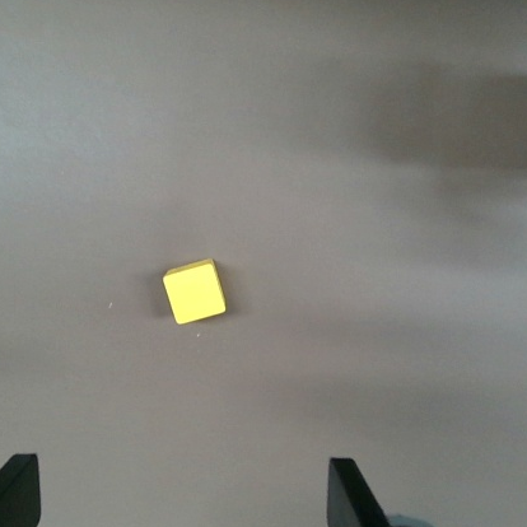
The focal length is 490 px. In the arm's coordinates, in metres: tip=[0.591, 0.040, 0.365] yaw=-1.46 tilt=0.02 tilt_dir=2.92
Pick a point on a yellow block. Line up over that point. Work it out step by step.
Yellow block: pixel (194, 285)
Going straight down, the gripper lands at: (208, 307)
Gap right in the image ≈ -0.014 m
Gap up in the image ≈ 0.022 m
Image right, in the arm's axes = (cos(yaw), sin(yaw)) = (cos(-1.46), sin(-1.46)) = (0.111, -0.994)
Image up, in the arm's axes = (-sin(yaw), cos(yaw)) = (0.994, 0.111)
Move = gap right · image right + gap up · image up = -0.014 · (0.111, -0.994) + 0.022 · (0.994, 0.111) = (0.020, 0.016) m
Target = tip + move = (0.591, 0.040) + (0.020, 0.016) = (0.611, 0.056) m
Distance to move = √(0.020² + 0.016²) = 0.026 m
Lined up before the move (within 0.02 m)? 0.026 ≥ 0.02, so no
